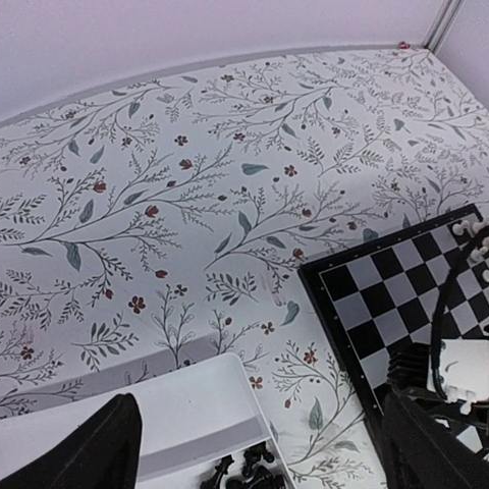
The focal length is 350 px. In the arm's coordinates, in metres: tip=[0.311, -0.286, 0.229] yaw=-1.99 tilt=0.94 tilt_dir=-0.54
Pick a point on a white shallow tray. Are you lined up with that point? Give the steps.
White shallow tray: at (203, 417)
Spot straight below the gripper: (223, 410)
Offset right in the image ~ -0.018 m
Offset up in the image ~ -0.006 m
Image right, in the arm's axes = (cos(yaw), sin(yaw)) = (cos(-1.99), sin(-1.99)) = (-0.407, -0.913)
Image up, in the arm's axes = (-sin(yaw), cos(yaw)) = (0.913, -0.407)
Move = offset right * image right + offset up * image up = -0.018 * (-0.407, -0.913) + (-0.006) * (0.913, -0.407) = (0.002, 0.019) m
Goal = tip + move = (0.311, -0.286) + (0.002, 0.019) = (0.313, -0.267) m
Length of the move = sqrt(0.002**2 + 0.019**2) = 0.019 m
Lined up (within 0.02 m)? 0.019 < 0.02, so yes
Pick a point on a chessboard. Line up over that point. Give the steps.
Chessboard: at (372, 290)
Spot straight below the gripper: (223, 410)
Offset right in the image ~ 0.147 m
Offset up in the image ~ 0.116 m
Image right, in the arm's axes = (cos(yaw), sin(yaw)) = (cos(-1.99), sin(-1.99)) = (-0.407, -0.913)
Image up, in the arm's axes = (-sin(yaw), cos(yaw)) = (0.913, -0.407)
Move = offset right * image right + offset up * image up = 0.147 * (-0.407, -0.913) + 0.116 * (0.913, -0.407) = (0.046, -0.181) m
Goal = tip + move = (0.311, -0.286) + (0.046, -0.181) = (0.357, -0.467) m
Length of the move = sqrt(0.046**2 + (-0.181)**2) = 0.187 m
Already lined up (within 0.02 m)? 0.187 >= 0.02, so no
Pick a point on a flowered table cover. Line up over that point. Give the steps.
Flowered table cover: at (127, 231)
Spot straight below the gripper: (223, 410)
Offset right in the image ~ -0.109 m
Offset up in the image ~ 0.175 m
Image right, in the arm's axes = (cos(yaw), sin(yaw)) = (cos(-1.99), sin(-1.99)) = (-0.407, -0.913)
Image up, in the arm's axes = (-sin(yaw), cos(yaw)) = (0.913, -0.407)
Move = offset right * image right + offset up * image up = -0.109 * (-0.407, -0.913) + 0.175 * (0.913, -0.407) = (0.204, 0.028) m
Goal = tip + move = (0.311, -0.286) + (0.204, 0.028) = (0.515, -0.258) m
Length of the move = sqrt(0.204**2 + 0.028**2) = 0.206 m
Already lined up (within 0.02 m)? 0.206 >= 0.02, so no
